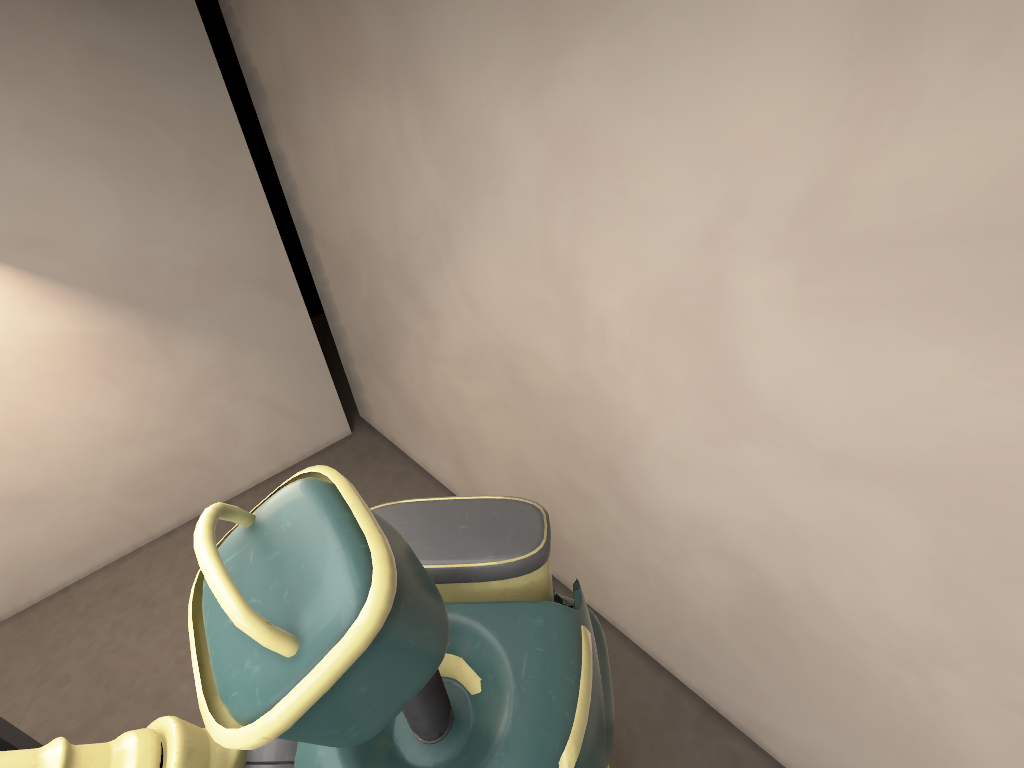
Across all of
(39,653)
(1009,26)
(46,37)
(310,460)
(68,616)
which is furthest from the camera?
(310,460)

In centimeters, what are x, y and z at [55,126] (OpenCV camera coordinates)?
(-155.5, -87.7, 164.0)

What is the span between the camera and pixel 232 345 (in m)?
2.259

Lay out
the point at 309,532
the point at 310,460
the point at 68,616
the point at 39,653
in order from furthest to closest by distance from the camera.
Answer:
the point at 310,460
the point at 68,616
the point at 39,653
the point at 309,532

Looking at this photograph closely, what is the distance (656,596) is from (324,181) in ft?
6.297

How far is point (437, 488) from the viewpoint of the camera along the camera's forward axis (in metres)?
2.418

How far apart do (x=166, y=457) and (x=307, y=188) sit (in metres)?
1.395

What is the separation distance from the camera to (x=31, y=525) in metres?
1.977

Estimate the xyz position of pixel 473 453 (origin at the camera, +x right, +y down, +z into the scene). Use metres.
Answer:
(-0.159, 0.288, 1.992)

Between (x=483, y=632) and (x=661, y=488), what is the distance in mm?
805

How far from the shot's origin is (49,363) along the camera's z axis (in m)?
1.840

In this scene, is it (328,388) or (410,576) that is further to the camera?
(328,388)

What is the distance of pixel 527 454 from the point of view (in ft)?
5.448

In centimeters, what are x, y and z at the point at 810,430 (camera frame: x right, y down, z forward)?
(53.5, 8.3, 86.2)

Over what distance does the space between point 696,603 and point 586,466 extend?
47.2 cm

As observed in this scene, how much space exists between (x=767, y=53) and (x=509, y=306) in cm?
82.1

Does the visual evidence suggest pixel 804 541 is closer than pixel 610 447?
Yes

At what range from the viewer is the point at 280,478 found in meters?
2.603

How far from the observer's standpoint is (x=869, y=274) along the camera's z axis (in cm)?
69.3

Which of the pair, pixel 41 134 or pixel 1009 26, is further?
pixel 41 134

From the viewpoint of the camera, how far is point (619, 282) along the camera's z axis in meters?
1.035

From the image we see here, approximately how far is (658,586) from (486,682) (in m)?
1.063

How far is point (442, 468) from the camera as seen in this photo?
2341 millimetres
